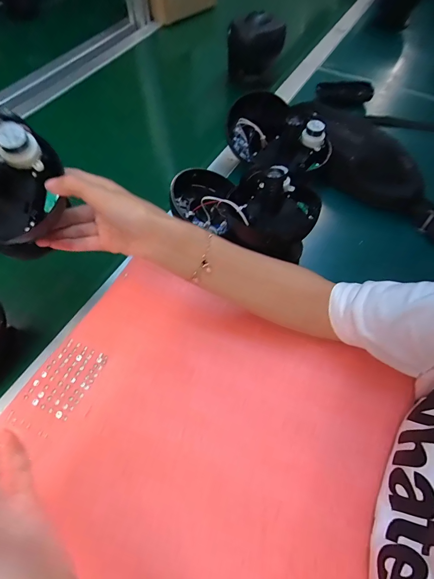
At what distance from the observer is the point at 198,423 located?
0.338 meters

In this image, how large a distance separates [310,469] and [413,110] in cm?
66.6

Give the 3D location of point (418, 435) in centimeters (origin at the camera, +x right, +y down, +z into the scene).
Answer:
(16.4, 11.9, 26.5)

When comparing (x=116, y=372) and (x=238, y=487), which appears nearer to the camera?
(x=238, y=487)

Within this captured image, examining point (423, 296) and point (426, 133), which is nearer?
point (423, 296)

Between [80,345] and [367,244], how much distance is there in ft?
1.330

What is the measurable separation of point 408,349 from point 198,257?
8.26 inches

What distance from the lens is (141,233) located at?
0.988 feet

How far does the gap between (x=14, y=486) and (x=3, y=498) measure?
1.2 centimetres

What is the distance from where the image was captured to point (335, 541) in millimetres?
286

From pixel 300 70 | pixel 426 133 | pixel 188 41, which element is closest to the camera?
pixel 426 133

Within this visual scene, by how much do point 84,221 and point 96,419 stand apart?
0.675 ft

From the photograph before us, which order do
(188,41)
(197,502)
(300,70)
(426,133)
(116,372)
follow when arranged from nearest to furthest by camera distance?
1. (197,502)
2. (116,372)
3. (426,133)
4. (300,70)
5. (188,41)

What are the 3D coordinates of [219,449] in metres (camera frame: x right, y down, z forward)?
(0.003, 0.161, 0.328)

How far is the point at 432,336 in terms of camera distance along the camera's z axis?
274 millimetres

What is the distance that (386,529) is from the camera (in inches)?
10.39

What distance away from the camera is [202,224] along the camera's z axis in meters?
0.446

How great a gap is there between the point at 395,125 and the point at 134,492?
27.57 inches

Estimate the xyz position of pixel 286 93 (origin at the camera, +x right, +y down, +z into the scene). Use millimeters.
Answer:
(171, -481, 801)

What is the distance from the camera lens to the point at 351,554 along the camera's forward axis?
28.0 cm

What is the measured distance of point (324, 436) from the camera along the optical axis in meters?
0.330

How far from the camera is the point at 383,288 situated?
308 millimetres

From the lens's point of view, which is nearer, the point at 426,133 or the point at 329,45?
the point at 426,133
